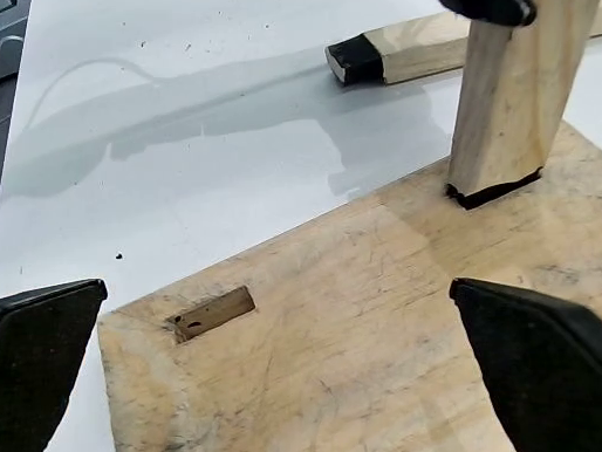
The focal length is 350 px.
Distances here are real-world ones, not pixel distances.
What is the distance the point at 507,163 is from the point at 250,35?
23.6 cm

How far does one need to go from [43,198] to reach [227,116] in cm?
14.1

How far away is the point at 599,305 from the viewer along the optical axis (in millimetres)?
135

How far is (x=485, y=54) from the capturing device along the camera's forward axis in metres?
0.143

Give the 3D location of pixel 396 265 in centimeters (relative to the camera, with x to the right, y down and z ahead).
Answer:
(4.2, 1.8, 15.8)

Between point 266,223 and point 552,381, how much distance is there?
160 mm

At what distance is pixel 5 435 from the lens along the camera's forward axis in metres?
0.056

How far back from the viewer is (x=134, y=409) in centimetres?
13.3

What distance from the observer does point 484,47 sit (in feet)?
0.466

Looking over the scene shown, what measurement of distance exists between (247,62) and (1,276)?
0.229 metres

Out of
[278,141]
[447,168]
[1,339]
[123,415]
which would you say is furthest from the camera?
[278,141]

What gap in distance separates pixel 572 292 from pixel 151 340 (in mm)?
172

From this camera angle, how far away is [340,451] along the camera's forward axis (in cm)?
11.7

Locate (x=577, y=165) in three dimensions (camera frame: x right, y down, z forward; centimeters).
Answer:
(12.7, -2.7, 17.5)

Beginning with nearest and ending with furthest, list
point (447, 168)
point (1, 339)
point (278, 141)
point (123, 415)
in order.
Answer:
point (1, 339) → point (123, 415) → point (447, 168) → point (278, 141)

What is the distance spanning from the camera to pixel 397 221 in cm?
17.2

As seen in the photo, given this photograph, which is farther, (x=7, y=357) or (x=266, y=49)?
(x=266, y=49)

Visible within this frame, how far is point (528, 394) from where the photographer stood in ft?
0.220

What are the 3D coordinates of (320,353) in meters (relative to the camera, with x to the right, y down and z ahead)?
(0.008, 0.051, 0.138)

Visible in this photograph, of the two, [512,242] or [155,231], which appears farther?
[155,231]

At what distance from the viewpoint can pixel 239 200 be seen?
0.219 metres

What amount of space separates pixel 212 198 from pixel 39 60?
273mm

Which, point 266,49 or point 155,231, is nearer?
point 155,231
